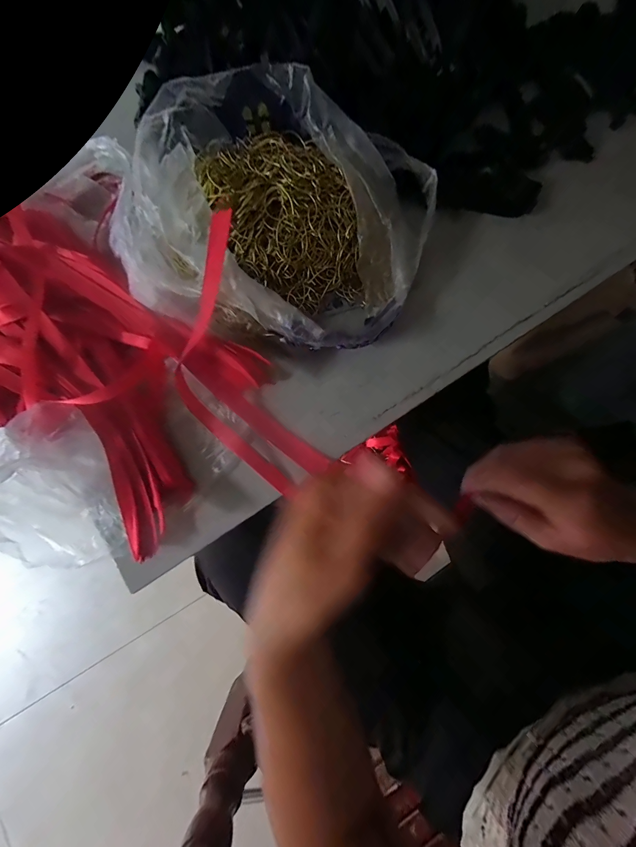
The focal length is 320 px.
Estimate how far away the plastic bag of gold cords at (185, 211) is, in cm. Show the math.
Edge pixels: (111, 219), (433, 219)
True size: about 27.0 cm
Size in the image = 433 - 111 = 322 px
Depth = focal length * true size / size in the image = 320 * 27.0 / 322 = 26.8 cm
